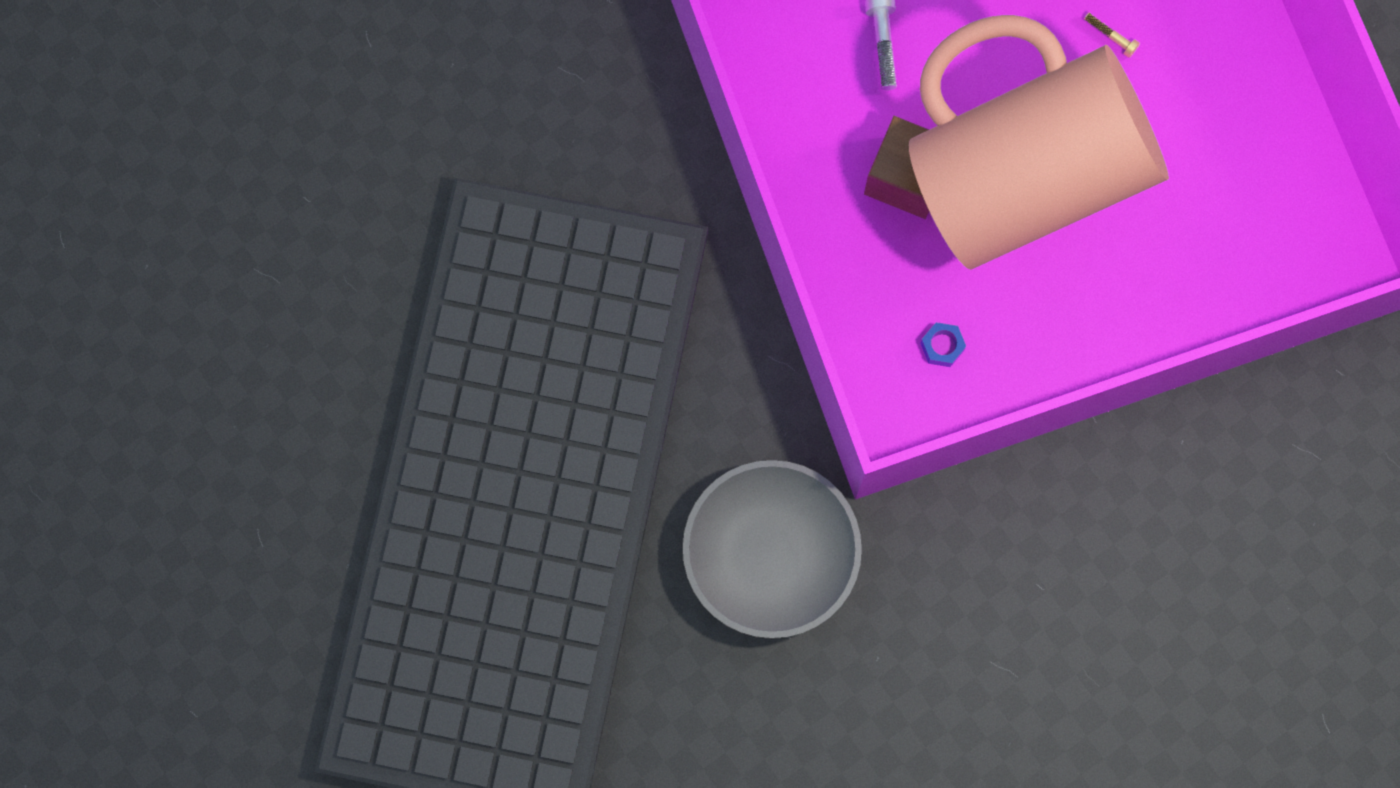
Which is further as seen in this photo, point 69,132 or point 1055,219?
point 69,132

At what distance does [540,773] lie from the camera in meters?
1.048

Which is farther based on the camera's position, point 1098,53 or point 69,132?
point 69,132

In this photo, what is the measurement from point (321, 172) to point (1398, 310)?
547 millimetres

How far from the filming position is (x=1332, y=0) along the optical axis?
107.5 centimetres

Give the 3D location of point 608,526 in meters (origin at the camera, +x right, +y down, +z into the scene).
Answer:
(-0.044, 0.064, 1.072)

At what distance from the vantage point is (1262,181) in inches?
44.04

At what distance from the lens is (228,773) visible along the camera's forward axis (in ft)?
3.499

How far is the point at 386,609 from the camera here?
106.5cm

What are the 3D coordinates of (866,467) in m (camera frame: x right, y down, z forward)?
(0.077, 0.034, 1.018)

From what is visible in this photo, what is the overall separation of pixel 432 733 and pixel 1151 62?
0.494 m

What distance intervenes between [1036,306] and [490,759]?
13.75 inches

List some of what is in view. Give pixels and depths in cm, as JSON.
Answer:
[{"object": "nut", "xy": [949, 332], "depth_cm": 109.6}]

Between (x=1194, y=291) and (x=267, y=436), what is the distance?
0.468 metres

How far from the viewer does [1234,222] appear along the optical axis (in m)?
1.114

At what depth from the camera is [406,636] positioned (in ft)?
3.484

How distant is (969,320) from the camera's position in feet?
3.627
